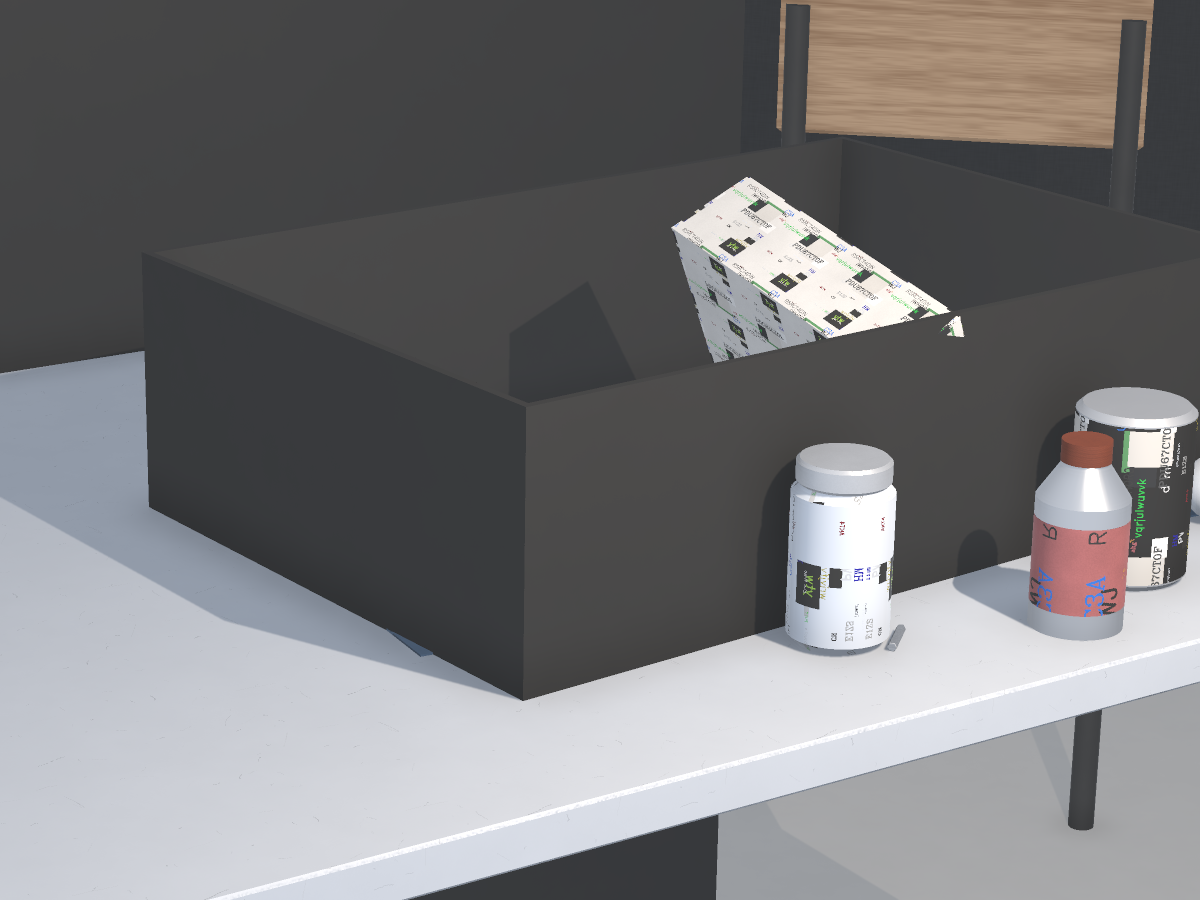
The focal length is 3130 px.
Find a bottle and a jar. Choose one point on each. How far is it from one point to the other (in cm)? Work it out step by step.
Bottle: at (1080, 543), depth ≈ 181.0 cm
Jar: at (841, 549), depth ≈ 177.3 cm
Difference across the image ≈ 14.1 cm
Depth difference = 181.0 - 177.3 = 3.7 cm
Total distance = √(difference across the image² + depth difference²) = √(14.1² + 3.7²) = 14.6 cm
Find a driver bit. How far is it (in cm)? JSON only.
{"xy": [896, 637], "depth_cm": 181.4}
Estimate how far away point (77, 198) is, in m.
2.295
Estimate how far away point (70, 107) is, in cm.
227.2
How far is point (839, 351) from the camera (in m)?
1.812
